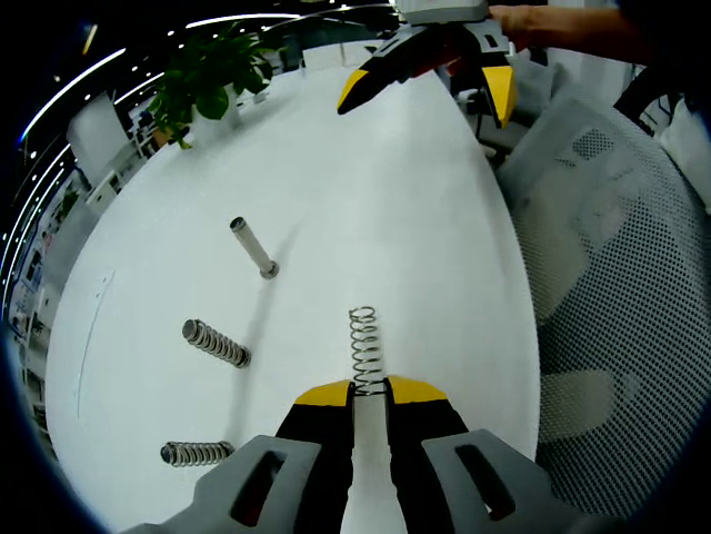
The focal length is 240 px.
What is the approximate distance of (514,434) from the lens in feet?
0.33

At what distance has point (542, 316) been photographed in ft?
0.52

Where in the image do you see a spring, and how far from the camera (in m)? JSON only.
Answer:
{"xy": [364, 350], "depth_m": 0.144}

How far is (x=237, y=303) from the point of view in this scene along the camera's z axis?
176 mm

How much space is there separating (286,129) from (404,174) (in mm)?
288

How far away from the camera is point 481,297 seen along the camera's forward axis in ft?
0.52

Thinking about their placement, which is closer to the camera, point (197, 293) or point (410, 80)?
point (197, 293)

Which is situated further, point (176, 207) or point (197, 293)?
point (176, 207)

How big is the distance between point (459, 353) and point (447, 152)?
25.1 cm

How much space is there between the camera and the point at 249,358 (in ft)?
0.49

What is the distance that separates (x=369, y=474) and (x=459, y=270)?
156 millimetres

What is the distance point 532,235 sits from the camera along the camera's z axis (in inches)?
7.33

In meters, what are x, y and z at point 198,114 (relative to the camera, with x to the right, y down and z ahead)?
(-0.385, -0.367, 0.349)

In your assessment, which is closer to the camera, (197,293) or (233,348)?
(233,348)

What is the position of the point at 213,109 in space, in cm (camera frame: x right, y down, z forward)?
(-32.7, -35.3, 34.0)

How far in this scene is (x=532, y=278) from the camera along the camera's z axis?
0.18 meters

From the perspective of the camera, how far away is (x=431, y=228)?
0.20m

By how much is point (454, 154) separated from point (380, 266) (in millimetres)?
203
